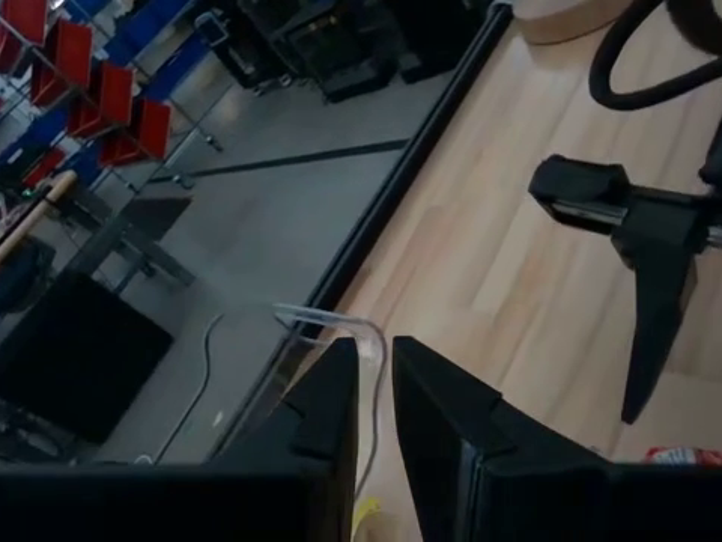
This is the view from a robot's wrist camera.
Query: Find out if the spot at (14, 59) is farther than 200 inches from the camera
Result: No.
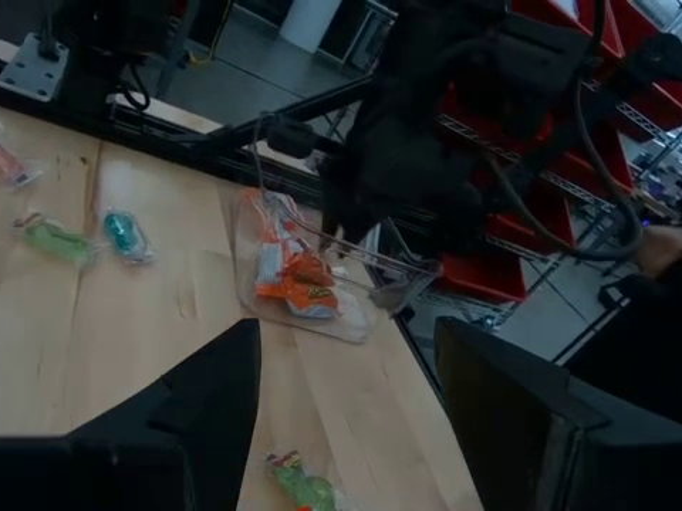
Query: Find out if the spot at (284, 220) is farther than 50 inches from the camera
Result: No.
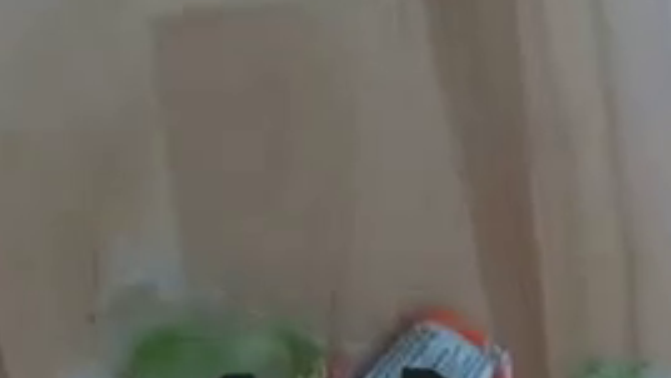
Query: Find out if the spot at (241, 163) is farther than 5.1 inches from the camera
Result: Yes.
